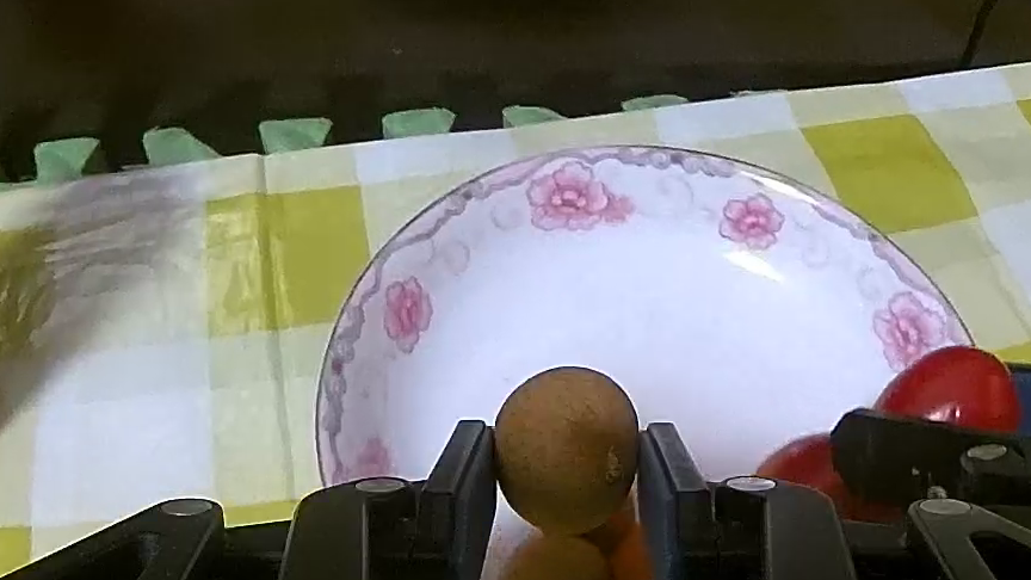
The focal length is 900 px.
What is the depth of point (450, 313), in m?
0.254
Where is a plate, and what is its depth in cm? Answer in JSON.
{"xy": [727, 291], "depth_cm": 27.6}
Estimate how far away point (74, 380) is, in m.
0.239
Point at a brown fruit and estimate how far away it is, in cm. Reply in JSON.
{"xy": [567, 426], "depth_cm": 14.3}
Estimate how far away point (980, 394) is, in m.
0.169
